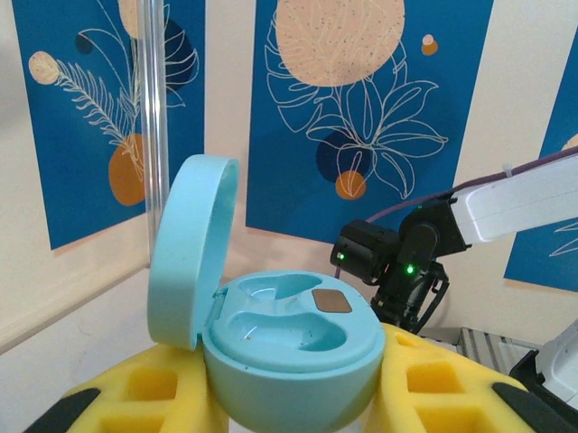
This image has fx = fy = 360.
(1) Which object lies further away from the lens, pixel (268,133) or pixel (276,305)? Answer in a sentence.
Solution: It would be pixel (268,133).
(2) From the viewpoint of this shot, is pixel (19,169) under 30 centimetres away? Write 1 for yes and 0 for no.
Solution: 0
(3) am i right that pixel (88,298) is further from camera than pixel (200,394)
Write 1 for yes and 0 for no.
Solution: 1
